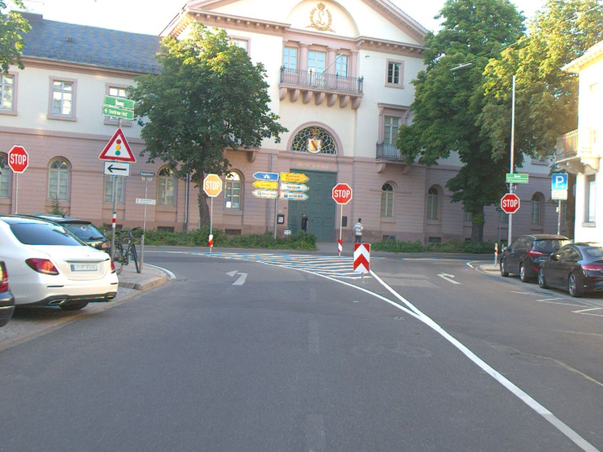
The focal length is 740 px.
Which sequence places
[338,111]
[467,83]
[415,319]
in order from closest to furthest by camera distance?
[415,319]
[467,83]
[338,111]

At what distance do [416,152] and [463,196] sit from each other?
4.01 meters

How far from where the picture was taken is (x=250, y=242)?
134ft

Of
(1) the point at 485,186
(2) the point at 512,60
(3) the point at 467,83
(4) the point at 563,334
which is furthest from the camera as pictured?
(1) the point at 485,186

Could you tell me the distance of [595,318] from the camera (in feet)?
45.1

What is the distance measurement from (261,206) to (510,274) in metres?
22.7

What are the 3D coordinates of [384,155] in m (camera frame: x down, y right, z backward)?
(-4.62, 5.66, -50.11)

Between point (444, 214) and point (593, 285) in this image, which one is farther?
point (444, 214)

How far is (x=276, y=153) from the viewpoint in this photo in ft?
154

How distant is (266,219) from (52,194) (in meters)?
12.7

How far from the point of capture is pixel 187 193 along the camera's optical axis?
45564mm

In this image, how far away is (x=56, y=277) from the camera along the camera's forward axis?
11.0 meters

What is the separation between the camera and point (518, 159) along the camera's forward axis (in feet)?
156

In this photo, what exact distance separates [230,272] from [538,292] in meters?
8.99

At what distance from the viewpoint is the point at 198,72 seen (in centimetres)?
3825

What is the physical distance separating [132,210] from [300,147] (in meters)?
16.5

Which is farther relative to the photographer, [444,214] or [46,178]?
[444,214]

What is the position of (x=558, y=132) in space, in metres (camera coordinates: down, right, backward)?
(-4.28, 12.25, -34.50)

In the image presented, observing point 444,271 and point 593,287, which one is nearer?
point 593,287

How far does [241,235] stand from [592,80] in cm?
2058

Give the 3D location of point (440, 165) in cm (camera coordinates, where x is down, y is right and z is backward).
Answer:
(-413, 996, -5225)

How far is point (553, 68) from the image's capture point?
34.4 metres

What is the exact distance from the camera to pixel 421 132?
45.5 meters
